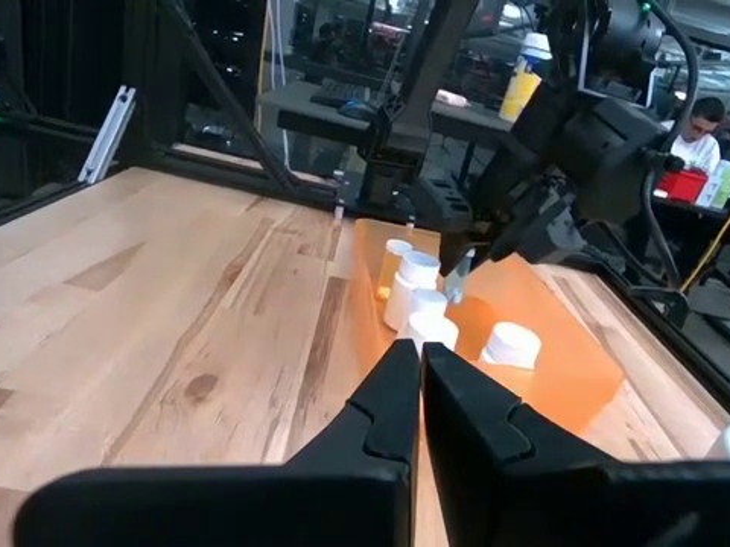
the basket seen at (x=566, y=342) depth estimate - 42.2 centimeters
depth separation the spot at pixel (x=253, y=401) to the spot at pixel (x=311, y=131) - 79.1 centimeters
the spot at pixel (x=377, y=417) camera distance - 6.9 centimeters
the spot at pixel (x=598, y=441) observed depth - 38.1 centimeters
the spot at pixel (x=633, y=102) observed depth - 35.1 centimeters
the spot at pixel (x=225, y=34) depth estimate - 283.2 centimeters
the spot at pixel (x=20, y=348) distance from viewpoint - 33.2 centimeters
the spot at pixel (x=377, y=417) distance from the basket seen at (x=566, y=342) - 39.5 centimeters
